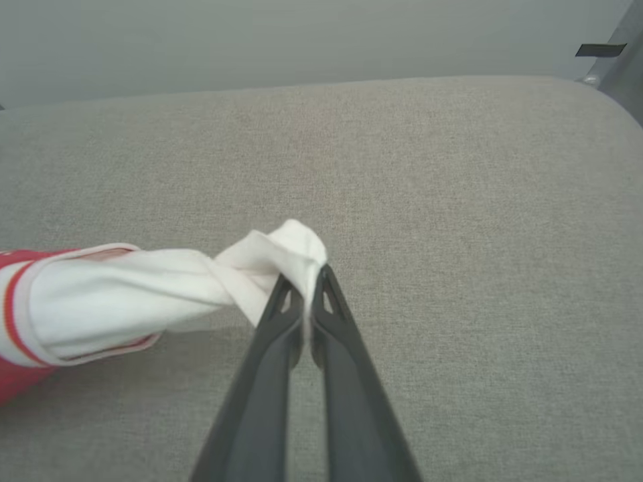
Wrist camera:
Which is farther from the spot the photo was taken from, point column 79, row 407 or point column 631, row 150? Reply in plain English.

That's point column 631, row 150.

Which is farther from the spot the photo was taken from, point column 321, row 53 or point column 463, row 332? Reply in plain English.

That's point column 321, row 53.

Which is farther from the spot the photo was taken from, point column 489, row 122 or point column 452, row 325? Reply in plain English.

That's point column 489, row 122.

How far does the camera sit from point column 62, row 445? Reply in plain English.

Depth: 189 millimeters.

Work out how far point column 463, row 332 is from point column 62, row 445. Reply in plain English.

Looks like 266 millimeters.

